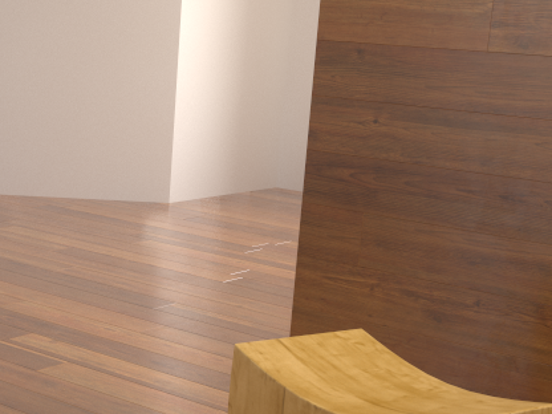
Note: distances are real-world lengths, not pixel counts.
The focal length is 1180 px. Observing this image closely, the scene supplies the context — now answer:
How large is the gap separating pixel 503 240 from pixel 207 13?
13.4ft

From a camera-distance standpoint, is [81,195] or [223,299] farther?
[81,195]

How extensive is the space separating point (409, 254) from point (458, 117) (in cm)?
37

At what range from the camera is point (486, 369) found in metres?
2.99

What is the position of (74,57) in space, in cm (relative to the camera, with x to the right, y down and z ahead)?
(-111, -83, 651)

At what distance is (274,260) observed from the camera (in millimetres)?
5357

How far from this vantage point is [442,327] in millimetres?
3046

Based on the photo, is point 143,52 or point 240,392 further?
point 143,52

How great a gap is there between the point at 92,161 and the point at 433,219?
386cm

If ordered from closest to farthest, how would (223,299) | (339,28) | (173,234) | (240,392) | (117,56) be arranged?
(240,392) → (339,28) → (223,299) → (173,234) → (117,56)

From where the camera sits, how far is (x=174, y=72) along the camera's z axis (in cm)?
659

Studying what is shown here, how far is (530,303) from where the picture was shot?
2.91 m

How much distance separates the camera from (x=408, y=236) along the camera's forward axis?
3.08 metres

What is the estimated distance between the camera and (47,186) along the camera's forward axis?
6604 millimetres

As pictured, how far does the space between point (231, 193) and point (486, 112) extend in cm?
435

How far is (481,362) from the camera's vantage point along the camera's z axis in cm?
300

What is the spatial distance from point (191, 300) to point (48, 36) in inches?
99.8

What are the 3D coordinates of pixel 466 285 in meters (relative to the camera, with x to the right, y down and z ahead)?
(0.47, 0.20, 3.00)

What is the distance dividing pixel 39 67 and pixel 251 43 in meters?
1.34

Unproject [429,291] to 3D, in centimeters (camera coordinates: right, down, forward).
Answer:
(39, 22, 306)

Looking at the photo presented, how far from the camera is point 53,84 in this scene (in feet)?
21.4

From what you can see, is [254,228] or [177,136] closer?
[254,228]

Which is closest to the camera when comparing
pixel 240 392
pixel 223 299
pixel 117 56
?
pixel 240 392
